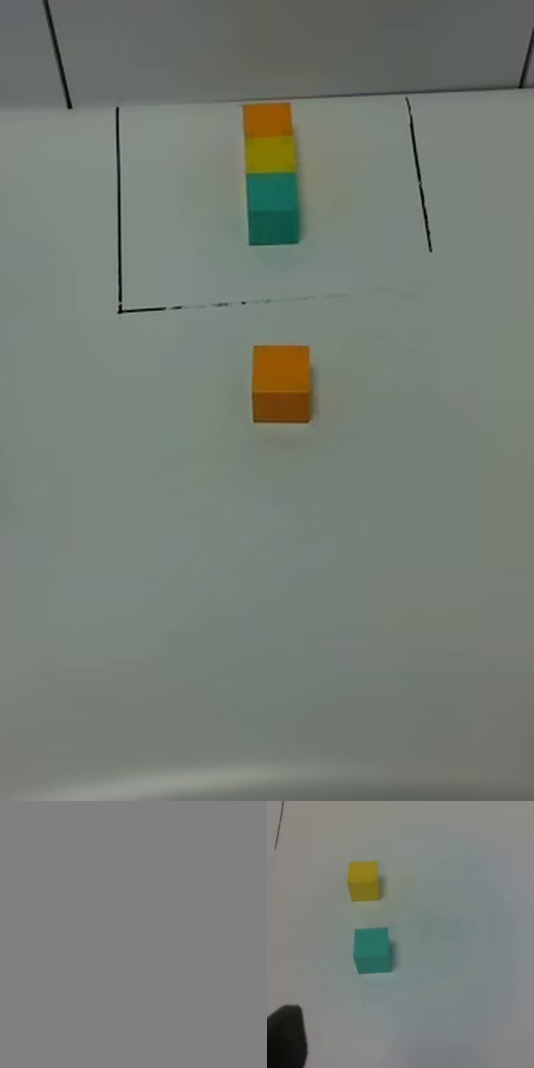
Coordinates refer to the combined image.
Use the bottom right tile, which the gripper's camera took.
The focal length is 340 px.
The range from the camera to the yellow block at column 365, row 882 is 0.449 meters.
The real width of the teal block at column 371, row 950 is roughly 0.041 meters.
